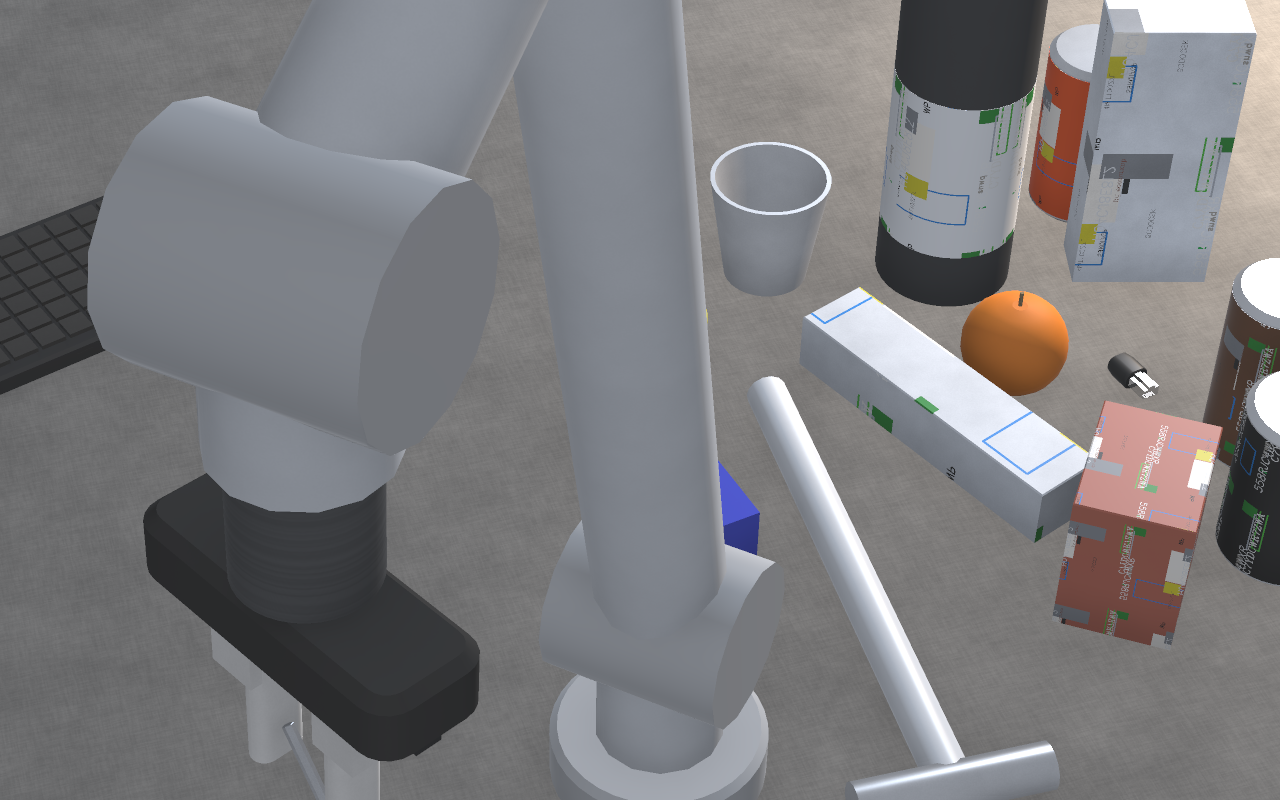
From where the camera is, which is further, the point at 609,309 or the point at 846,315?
the point at 846,315

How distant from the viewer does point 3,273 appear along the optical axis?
164.7 centimetres

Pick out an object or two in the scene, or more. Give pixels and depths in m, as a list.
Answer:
- hammer (888, 638): 1.413 m
- cup (778, 234): 1.626 m

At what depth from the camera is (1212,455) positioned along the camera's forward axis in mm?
1428

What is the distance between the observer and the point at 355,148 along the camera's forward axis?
2.558ft

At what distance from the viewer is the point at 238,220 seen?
761mm

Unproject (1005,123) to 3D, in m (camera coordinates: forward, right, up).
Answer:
(1.577, 0.224, 0.169)

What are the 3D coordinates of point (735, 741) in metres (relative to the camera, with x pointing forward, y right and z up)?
(1.344, 0.050, -0.178)

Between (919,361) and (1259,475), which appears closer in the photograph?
(1259,475)

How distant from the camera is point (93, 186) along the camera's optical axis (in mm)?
1745

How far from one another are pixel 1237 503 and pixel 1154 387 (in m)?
0.147

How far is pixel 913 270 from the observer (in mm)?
1655

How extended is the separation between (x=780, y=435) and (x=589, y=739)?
10.74 inches

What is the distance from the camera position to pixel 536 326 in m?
1.644

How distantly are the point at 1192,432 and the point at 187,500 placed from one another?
0.711 m

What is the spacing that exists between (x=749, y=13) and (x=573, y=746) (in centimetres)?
75.3

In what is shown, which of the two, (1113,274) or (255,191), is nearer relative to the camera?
(255,191)

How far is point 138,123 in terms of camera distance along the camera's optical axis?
1799 mm
